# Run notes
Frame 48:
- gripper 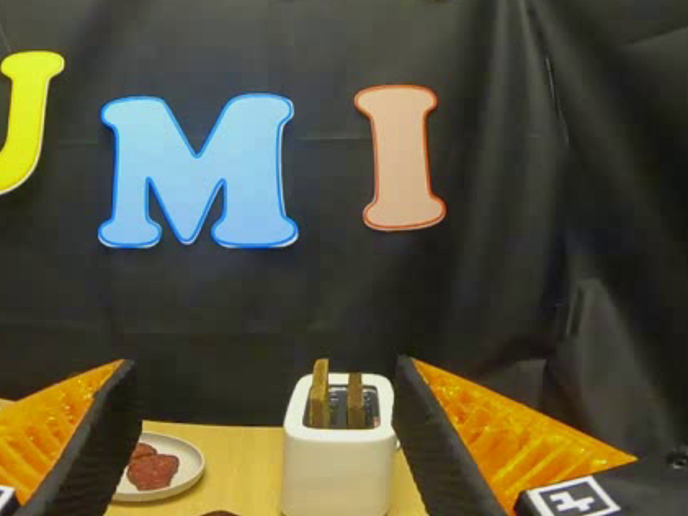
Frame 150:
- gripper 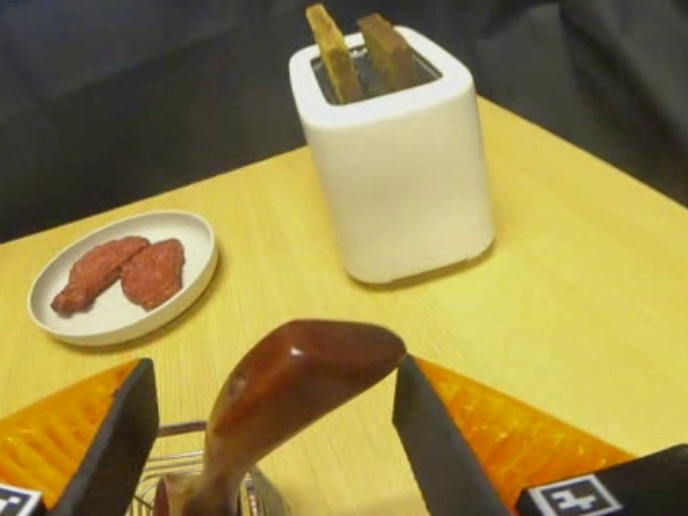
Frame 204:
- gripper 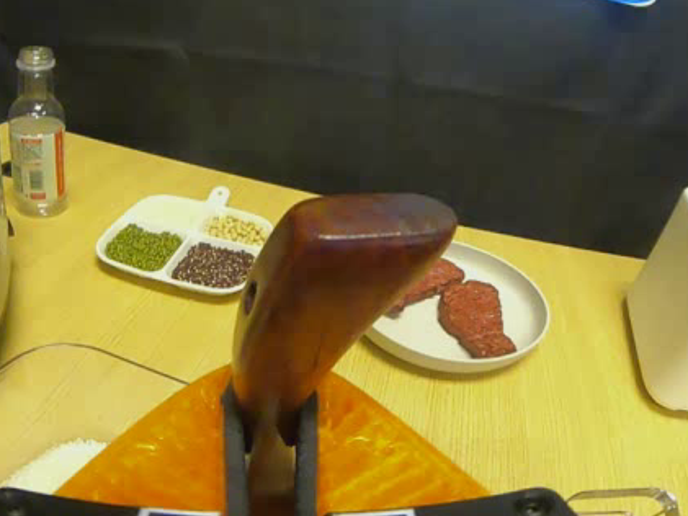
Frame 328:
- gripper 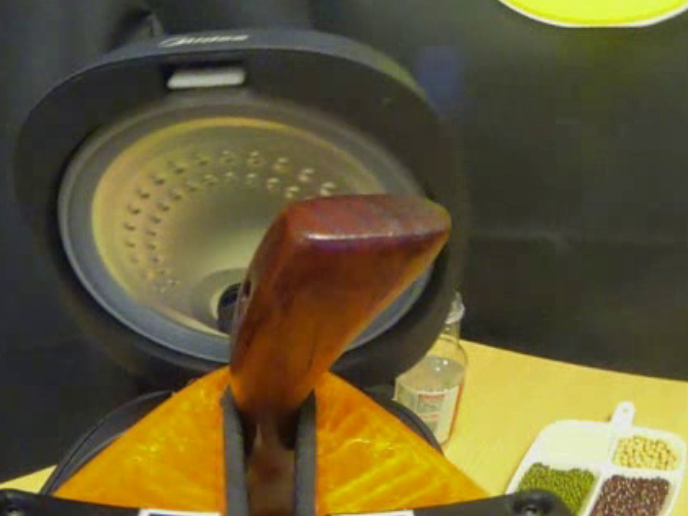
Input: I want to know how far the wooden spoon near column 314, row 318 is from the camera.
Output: 92 mm
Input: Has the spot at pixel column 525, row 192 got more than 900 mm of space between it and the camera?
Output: No
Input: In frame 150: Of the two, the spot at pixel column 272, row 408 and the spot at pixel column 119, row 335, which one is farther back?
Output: The spot at pixel column 119, row 335
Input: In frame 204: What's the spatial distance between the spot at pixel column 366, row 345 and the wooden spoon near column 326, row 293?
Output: 355 mm
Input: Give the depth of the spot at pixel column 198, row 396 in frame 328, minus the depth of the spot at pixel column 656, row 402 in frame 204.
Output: -262 mm
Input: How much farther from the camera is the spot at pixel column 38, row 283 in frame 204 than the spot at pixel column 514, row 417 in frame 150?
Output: 281 mm
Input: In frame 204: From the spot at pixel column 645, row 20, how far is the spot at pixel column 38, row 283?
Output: 810 mm
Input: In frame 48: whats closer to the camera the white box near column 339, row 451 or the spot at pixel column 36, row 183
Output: The white box near column 339, row 451
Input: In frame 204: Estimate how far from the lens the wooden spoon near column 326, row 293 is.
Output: 88 mm
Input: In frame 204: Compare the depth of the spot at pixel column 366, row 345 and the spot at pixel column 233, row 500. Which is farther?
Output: The spot at pixel column 366, row 345
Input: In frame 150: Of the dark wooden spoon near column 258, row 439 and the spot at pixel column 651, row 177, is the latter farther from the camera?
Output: Yes
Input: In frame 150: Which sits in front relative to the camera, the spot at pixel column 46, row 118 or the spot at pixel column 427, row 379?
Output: The spot at pixel column 427, row 379
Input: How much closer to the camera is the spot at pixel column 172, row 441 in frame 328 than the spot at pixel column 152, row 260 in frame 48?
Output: 786 mm
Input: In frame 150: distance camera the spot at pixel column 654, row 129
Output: 645 mm
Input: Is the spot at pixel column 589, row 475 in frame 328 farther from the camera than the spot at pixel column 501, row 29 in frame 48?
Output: No
